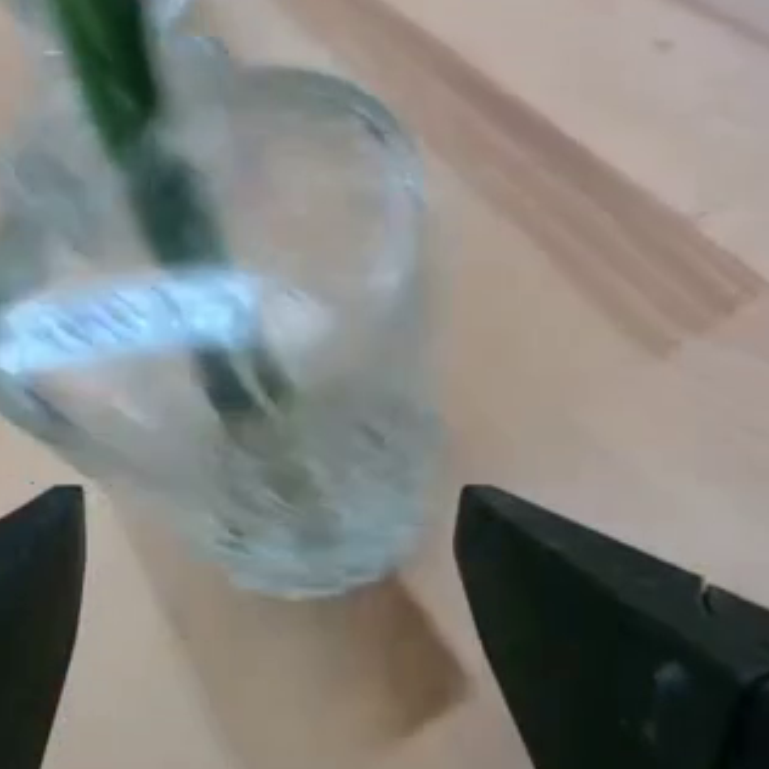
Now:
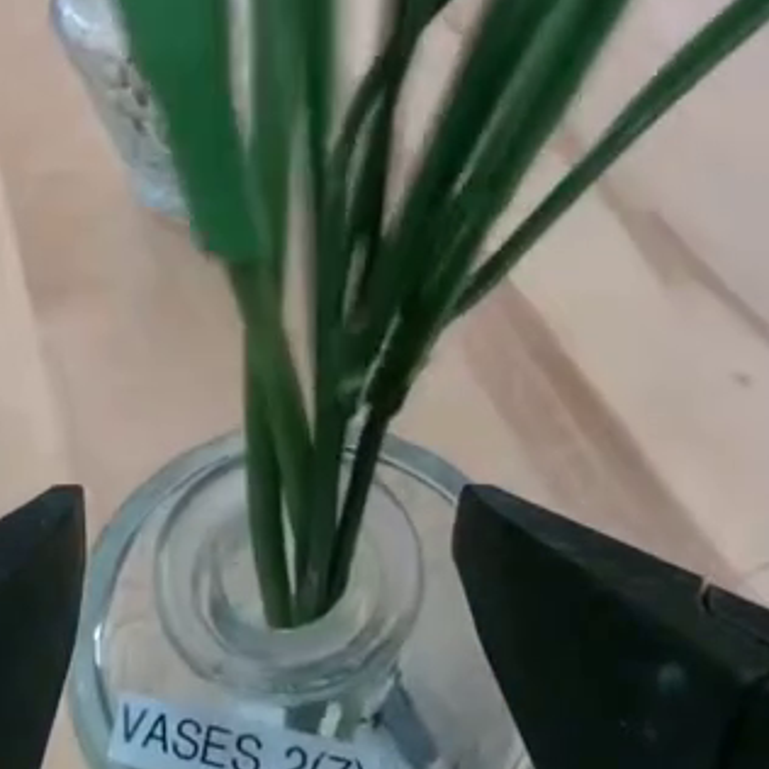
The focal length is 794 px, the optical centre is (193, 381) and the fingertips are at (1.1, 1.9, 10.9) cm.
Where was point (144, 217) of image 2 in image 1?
[41, 64]
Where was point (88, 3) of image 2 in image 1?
out of view
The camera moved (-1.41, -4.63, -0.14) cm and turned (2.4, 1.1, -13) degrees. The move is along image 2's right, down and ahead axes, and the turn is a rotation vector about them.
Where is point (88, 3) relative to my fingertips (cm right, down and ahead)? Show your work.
In image 1: out of view, so can't triangulate
Depth ≈ 22.7 cm
Right of the camera = (x - centre x) × depth / focal length = (88 - 193) × 22.7 / 794 = -3.0 cm
Down from the camera = (y - centre y) × depth / focal length = (3 - 381) × 22.7 / 794 = -10.8 cm
From the fingertips = (right, down, depth) - fingertips = (-3.0, -10.8, 22.7) - (1.1, 1.9, 10.9) = (-4.1, -12.7, 11.8) cm
Between the fingers? no
